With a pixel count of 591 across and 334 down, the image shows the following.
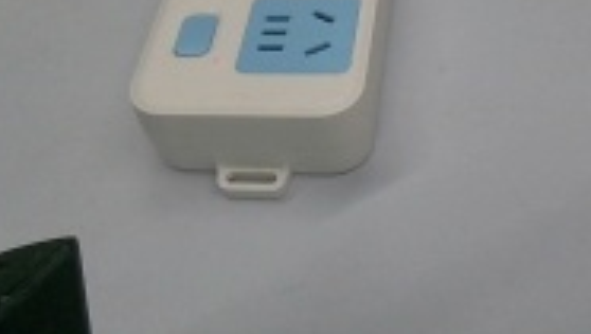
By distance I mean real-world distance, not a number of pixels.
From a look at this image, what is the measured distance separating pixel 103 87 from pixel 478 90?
132 mm

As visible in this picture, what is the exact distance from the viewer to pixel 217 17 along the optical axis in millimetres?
227

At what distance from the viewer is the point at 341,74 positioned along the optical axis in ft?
0.661

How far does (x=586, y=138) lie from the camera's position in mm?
207

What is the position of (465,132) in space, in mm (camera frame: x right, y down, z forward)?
(54, -11, 217)

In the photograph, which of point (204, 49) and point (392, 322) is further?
point (204, 49)

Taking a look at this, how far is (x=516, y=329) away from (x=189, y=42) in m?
0.129

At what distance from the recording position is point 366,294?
189mm

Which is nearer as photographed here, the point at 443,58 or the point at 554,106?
the point at 554,106

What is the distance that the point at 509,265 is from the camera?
0.186 m

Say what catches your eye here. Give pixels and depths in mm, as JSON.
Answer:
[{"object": "power strip", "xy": [268, 20], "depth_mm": 223}]

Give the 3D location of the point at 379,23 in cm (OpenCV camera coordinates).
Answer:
(2.7, -4.4, 22.2)

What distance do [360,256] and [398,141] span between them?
0.043 m

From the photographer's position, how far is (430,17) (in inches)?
9.95

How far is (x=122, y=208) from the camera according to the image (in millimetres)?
225

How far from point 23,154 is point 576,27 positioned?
194 millimetres

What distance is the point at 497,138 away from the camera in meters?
0.213

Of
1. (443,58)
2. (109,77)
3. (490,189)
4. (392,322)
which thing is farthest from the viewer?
(109,77)
